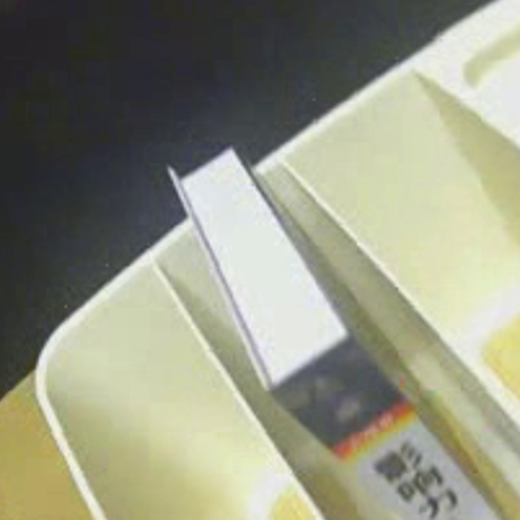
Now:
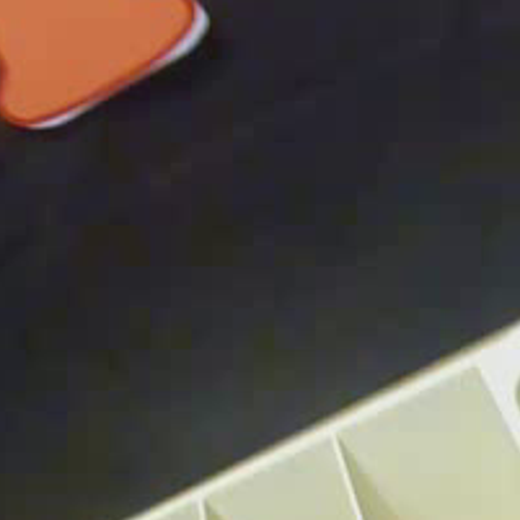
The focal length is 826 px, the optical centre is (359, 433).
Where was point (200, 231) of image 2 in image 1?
[62, 45]
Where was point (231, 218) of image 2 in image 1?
[92, 27]
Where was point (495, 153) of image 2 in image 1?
out of view
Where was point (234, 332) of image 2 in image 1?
[109, 147]
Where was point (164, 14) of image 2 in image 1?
out of view
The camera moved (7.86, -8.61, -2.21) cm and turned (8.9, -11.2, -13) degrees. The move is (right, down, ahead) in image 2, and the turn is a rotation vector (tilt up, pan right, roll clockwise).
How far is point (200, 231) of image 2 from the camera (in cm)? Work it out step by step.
Match in image 1: (62, 45)
Lens distortion: too large to triangulate
Estimated depth: about 59.0 cm
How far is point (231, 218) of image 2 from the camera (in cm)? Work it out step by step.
Match in image 1: (92, 27)
Lens distortion: too large to triangulate
Estimated depth: about 58.7 cm
